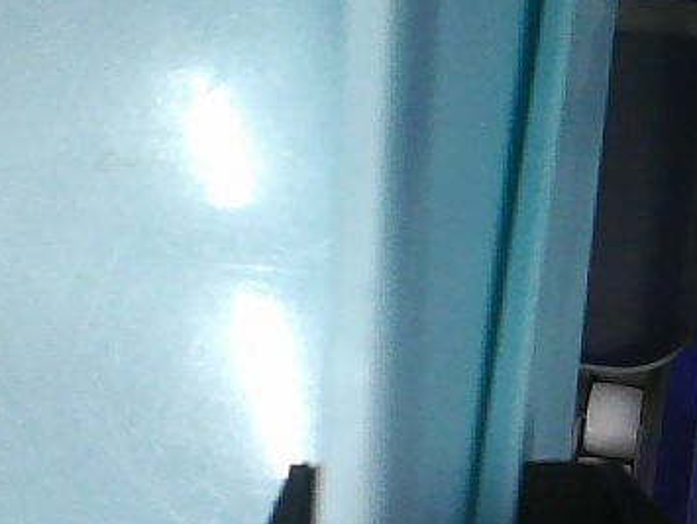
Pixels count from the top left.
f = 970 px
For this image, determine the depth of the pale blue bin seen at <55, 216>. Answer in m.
0.196
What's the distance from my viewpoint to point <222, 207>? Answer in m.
0.181
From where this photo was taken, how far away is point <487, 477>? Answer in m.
0.098
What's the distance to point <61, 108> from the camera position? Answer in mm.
195
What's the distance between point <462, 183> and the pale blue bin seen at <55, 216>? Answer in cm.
12.8
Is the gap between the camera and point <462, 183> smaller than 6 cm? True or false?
false
